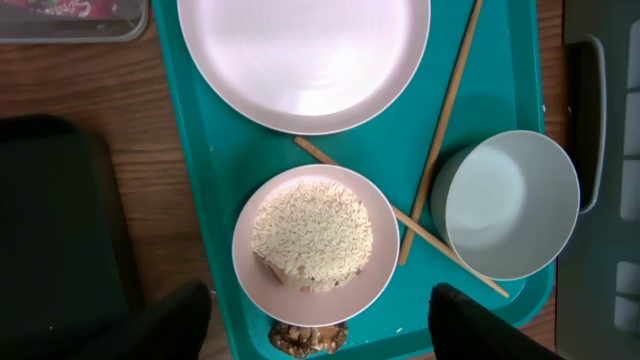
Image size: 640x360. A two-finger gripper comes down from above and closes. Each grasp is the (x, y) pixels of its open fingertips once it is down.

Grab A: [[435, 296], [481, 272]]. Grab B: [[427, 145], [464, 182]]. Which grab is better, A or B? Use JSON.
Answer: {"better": "B", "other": "finger_hits_object"}

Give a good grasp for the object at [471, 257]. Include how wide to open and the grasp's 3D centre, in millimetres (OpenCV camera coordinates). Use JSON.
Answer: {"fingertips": [[509, 214], [511, 283]], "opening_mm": 64, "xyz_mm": [170, 62, 290]}

